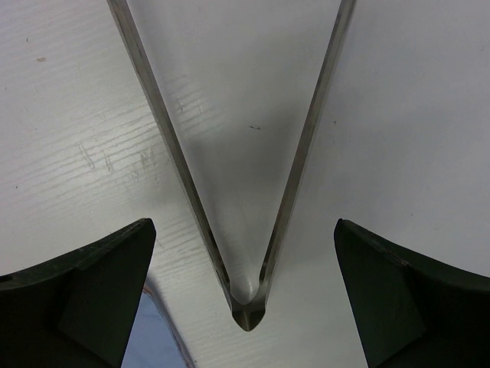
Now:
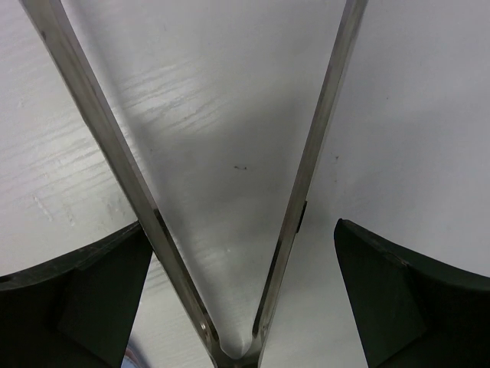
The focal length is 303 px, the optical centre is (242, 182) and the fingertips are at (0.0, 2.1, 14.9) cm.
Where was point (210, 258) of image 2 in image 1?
[229, 212]
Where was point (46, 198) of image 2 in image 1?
[90, 148]
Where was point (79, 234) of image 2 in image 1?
[114, 181]
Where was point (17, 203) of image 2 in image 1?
[65, 151]
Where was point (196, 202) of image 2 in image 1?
[218, 167]
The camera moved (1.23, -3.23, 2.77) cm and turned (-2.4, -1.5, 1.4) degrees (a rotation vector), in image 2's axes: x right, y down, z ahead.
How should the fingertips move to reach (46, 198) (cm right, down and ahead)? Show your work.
Same point in image 1: (90, 148)
Lens distortion: small
Without the rotation = (90, 148) rotated by (2.4, 1.5, -1.4) degrees = (98, 139)
Parallax in y = 139 - 198 = -59 px
Pixels from centre = 139 - 182 = -43 px
Depth = (focal length * move down - pixels from centre * move ahead) / parallax = (303 * (-3.23) - (-43) * 2.77) / (-59) = (-978.69 - (-119.11)) / (-59) = -859.58 / (-59) = 14.6 cm
Right of the camera ≈ -9.6 cm
Down from the camera ≈ 0.8 cm
From the fingertips = (right, down, depth) - fingertips = (-9.6, 0.8, 14.6) - (0.0, 2.1, 14.9) = (-9.6, -1.3, -0.3) cm
Between the fingers? no
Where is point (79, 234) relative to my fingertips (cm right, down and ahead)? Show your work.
Same point in image 1: (114, 181)
Lens distortion: small
Without the rotation = (114, 181) rotated by (2.4, 1.5, -1.4) degrees = (123, 171)
Parallax in y = 171 - 234 = -63 px
Pixels from centre = 171 - 182 = -11 px
Depth = (focal length * move down - pixels from centre * move ahead) / parallax = (303 * (-3.23) - (-11) * 2.77) / (-63) = (-978.69 - (-30.47)) / (-63) = -948.22 / (-63) = 15.1 cm
Right of the camera = (x - centre x) * depth / focal length = (79 - 242) * 15.1 / 303 = -8.1 cm
Down from the camera = (y - centre y) * depth / focal length = (234 - 182) * 15.1 / 303 = 2.6 cm
From the fingertips = (right, down, depth) - fingertips = (-8.1, 2.6, 15.1) - (0.0, 2.1, 14.9) = (-8.1, 0.5, 0.2) cm
Between the fingers? no
